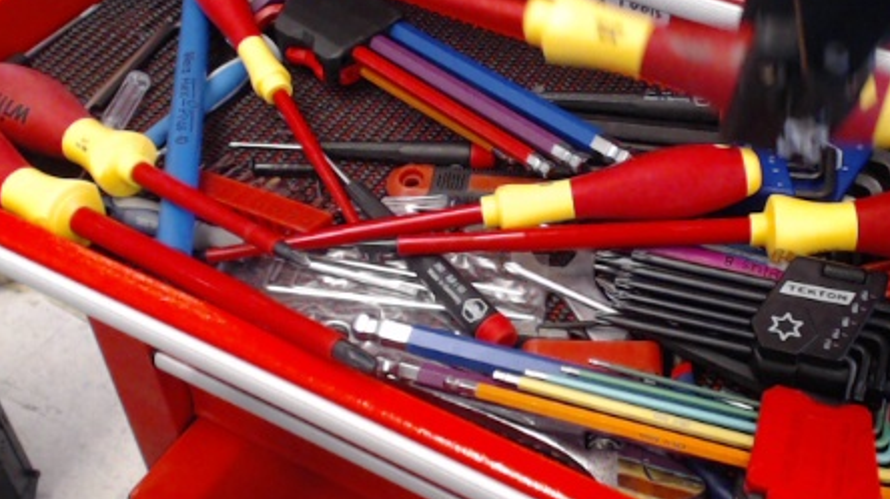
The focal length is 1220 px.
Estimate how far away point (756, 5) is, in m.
0.346
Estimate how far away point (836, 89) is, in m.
0.264
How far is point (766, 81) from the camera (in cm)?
29.4
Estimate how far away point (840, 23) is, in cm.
27.2
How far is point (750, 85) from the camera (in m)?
0.296
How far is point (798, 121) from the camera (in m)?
0.279
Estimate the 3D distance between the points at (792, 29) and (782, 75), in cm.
1.1
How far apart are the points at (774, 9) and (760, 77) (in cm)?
6.0
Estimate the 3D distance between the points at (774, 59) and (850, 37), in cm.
2.2
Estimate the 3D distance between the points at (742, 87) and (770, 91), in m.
0.007
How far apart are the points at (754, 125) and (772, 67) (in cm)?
3.6
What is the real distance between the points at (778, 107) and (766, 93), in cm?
1.9
